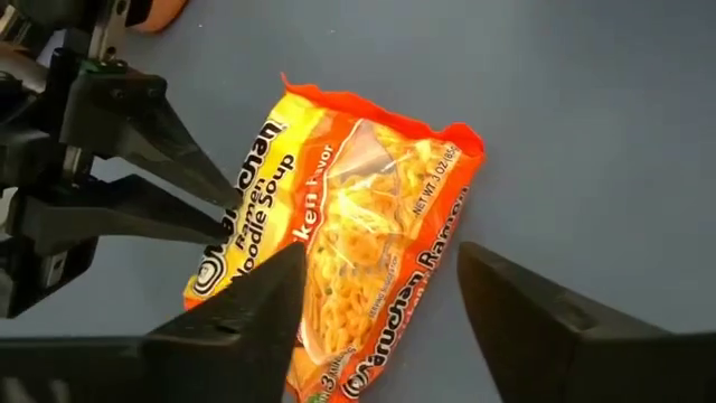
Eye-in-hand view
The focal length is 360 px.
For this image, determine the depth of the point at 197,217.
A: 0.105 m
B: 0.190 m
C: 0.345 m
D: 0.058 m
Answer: B: 0.190 m
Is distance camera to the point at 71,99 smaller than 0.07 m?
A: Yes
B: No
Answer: B: No
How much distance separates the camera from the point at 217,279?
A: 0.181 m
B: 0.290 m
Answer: A: 0.181 m
